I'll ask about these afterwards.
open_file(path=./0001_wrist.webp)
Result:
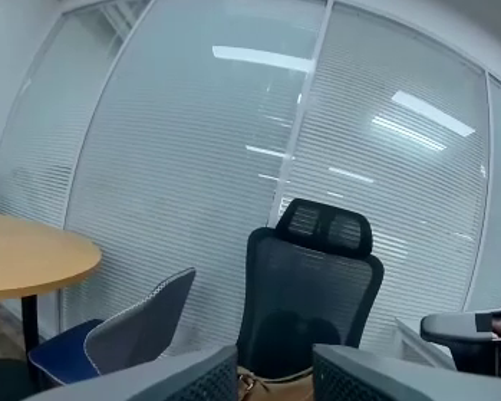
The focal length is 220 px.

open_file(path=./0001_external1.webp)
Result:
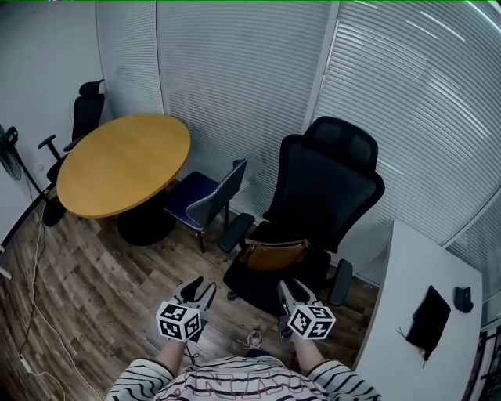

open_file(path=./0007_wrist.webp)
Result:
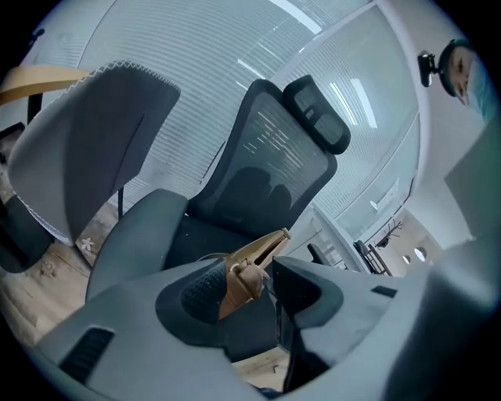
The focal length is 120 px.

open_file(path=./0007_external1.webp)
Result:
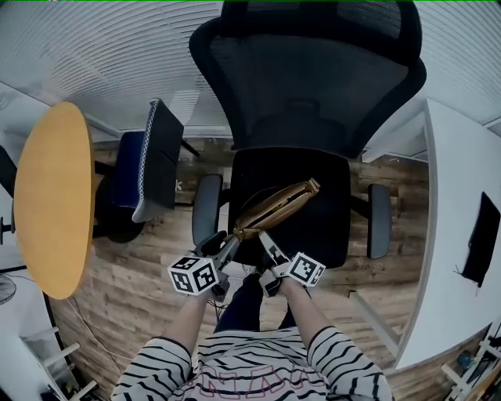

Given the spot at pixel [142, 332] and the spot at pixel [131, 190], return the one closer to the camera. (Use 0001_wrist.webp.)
spot at pixel [142, 332]
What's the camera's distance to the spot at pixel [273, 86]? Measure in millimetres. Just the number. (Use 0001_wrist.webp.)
1011
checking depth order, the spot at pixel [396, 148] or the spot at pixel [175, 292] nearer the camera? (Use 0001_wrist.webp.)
spot at pixel [175, 292]
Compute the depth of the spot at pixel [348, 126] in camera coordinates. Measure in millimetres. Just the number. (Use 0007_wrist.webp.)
499
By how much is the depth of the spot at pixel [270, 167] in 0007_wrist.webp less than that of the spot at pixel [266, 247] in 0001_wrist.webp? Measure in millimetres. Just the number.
357
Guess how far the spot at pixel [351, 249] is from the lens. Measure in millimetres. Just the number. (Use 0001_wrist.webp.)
735
